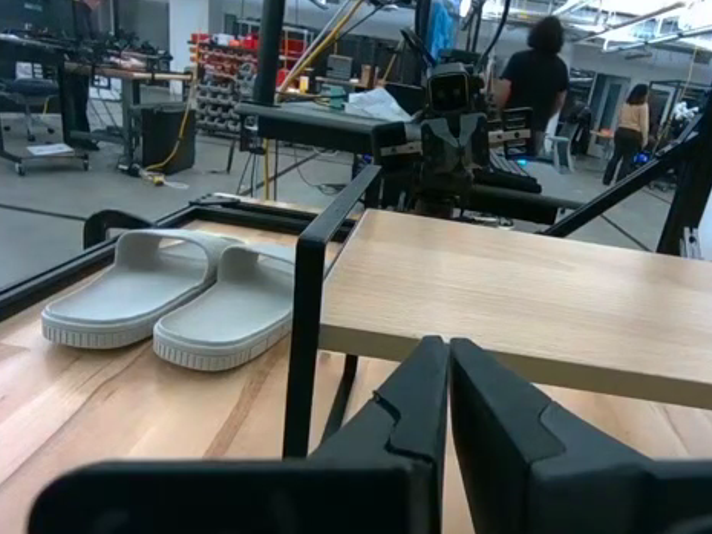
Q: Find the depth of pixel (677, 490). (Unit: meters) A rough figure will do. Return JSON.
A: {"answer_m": 0.03}
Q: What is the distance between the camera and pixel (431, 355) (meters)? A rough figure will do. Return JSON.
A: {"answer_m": 0.09}
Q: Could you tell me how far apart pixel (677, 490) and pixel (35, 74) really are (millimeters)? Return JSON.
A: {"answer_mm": 4197}
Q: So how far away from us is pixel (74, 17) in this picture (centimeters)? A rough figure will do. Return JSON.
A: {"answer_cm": 354}
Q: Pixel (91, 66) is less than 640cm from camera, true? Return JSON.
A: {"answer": true}
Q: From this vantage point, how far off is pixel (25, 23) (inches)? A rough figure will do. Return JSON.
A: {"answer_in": 140}
